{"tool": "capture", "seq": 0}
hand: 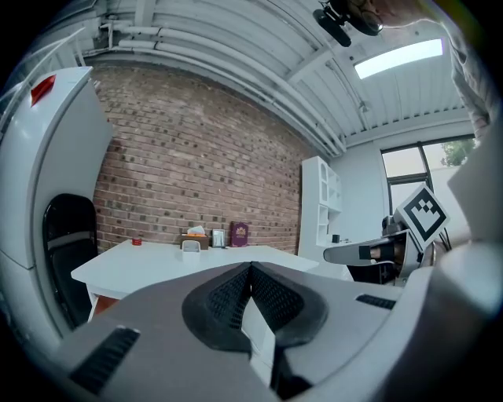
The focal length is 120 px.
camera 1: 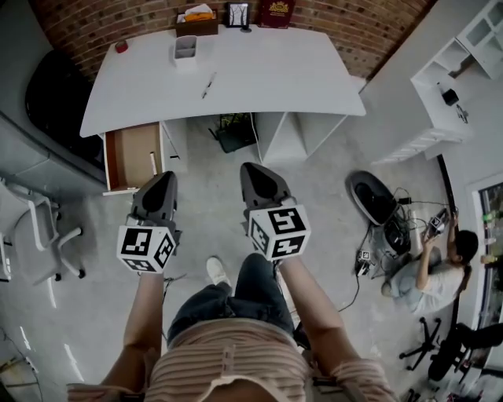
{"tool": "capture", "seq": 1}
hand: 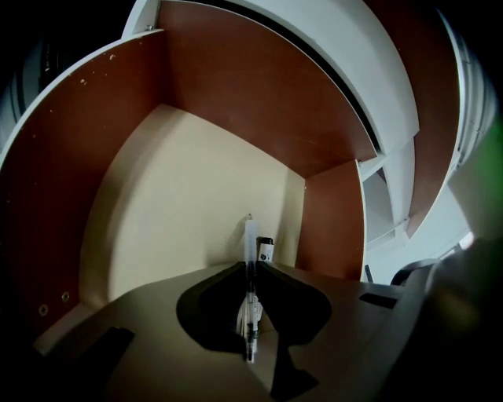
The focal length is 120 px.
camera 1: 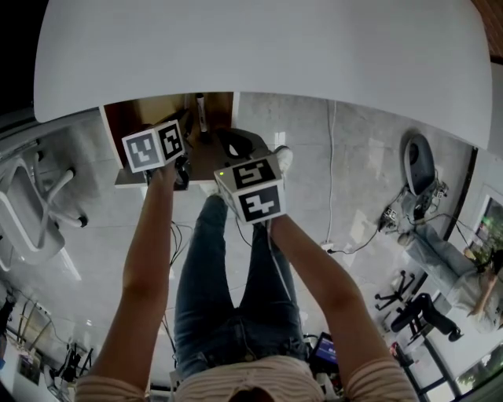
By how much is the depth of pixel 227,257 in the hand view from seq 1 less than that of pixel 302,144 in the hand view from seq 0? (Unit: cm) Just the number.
172.5

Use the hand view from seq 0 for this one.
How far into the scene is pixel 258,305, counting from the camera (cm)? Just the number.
8.9

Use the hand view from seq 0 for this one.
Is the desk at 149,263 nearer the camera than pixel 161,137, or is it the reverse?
desk at 149,263

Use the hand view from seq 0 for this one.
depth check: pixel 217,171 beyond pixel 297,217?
No

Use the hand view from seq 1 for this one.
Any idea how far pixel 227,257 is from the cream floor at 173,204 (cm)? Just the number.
7.4

